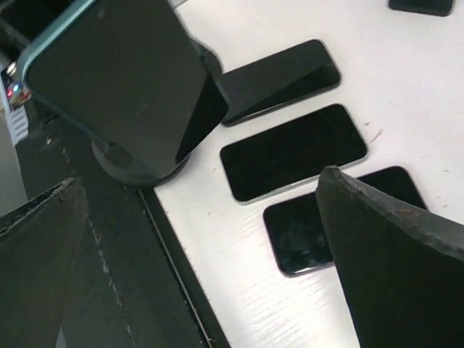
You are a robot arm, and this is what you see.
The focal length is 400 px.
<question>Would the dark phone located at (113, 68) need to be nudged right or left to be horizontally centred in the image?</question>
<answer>right</answer>
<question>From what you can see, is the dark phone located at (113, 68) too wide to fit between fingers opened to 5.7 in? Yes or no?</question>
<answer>No.</answer>
